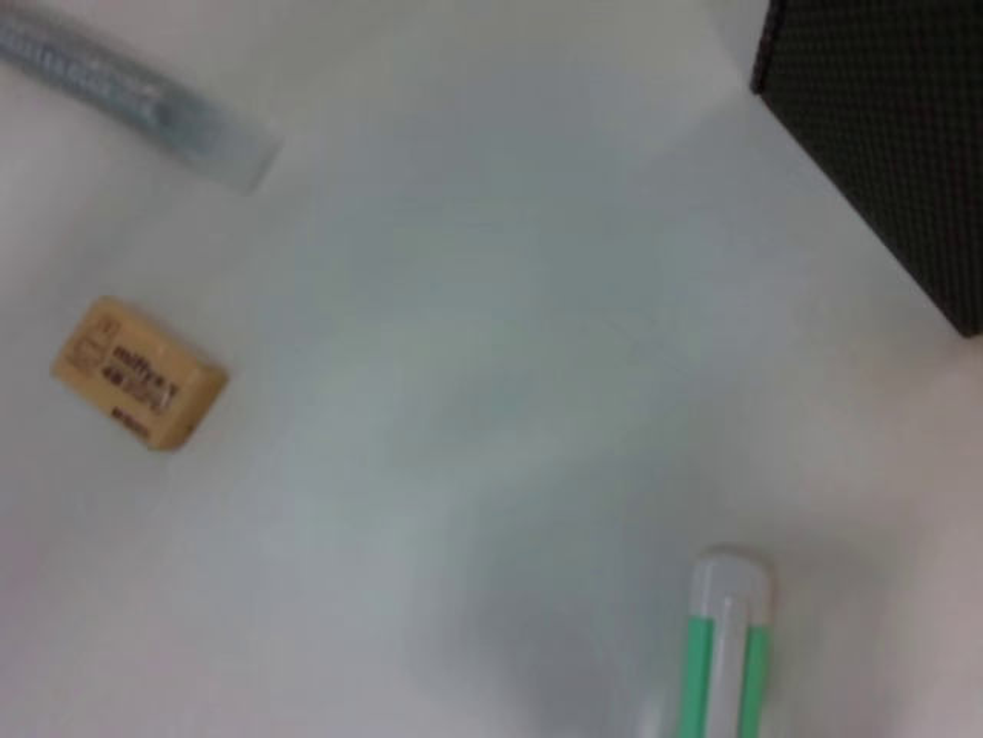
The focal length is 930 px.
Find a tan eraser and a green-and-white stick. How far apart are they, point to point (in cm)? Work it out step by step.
Tan eraser: at (140, 374), depth ≈ 20.5 cm
Green-and-white stick: at (725, 654), depth ≈ 18.0 cm
Difference in the image plane ≈ 13.3 cm
Depth difference = 20.5 - 18.0 = 2.5 cm
Total distance = √(difference in the image plane² + depth difference²) = √(13.3² + 2.5²) = 13.5 cm
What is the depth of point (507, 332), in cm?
20.5
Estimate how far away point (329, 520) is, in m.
0.21
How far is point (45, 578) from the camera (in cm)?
21.5
